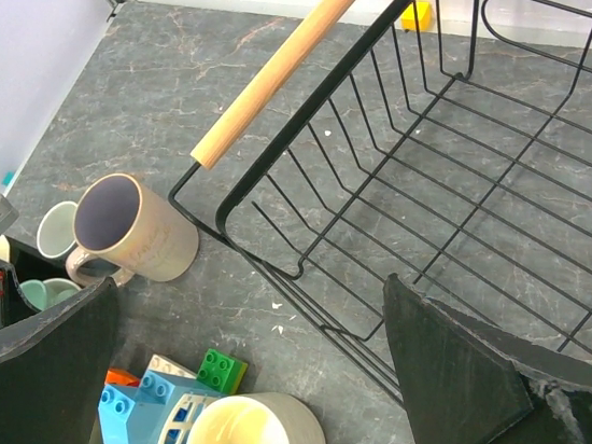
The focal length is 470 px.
> width of the green brick?
I'd say 4.1cm.
> Need depth of the wooden handle seen at (275, 73) from the camera.
Close to 32.4cm.
> Please give distance of the green brick seen at (221, 374) from the wooden handle seen at (275, 73).
I'd say 27.1cm.
